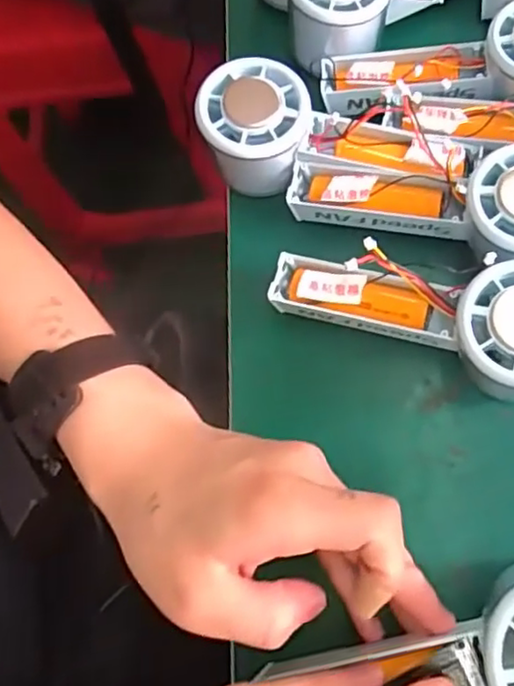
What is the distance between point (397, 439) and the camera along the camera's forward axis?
1.061ft

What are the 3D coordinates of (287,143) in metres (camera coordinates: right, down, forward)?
(0.016, -0.101, 0.306)

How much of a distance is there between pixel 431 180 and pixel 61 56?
0.50m

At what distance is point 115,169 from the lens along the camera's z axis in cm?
102.5

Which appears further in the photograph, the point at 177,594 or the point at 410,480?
the point at 410,480

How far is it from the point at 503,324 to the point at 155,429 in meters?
0.16

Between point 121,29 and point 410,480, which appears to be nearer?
point 410,480

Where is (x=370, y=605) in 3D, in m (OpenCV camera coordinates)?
(0.045, 0.096, 0.252)

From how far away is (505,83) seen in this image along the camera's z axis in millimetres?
303

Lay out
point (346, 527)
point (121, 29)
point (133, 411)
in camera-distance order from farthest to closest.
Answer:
1. point (121, 29)
2. point (133, 411)
3. point (346, 527)

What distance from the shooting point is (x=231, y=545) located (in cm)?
25.5

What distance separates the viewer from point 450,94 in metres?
0.32

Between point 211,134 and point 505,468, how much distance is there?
8.73 inches

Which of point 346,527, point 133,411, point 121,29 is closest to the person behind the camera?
point 346,527

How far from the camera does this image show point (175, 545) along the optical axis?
26.8 centimetres

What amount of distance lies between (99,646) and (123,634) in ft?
0.04

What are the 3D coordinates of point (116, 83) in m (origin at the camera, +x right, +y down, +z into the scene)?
(-0.150, -0.286, 0.681)

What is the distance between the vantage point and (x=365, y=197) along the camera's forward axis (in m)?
0.32

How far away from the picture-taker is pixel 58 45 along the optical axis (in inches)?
25.41

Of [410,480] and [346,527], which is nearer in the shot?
[346,527]

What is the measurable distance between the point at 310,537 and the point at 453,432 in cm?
10.7

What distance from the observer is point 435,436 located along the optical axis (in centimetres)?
31.7
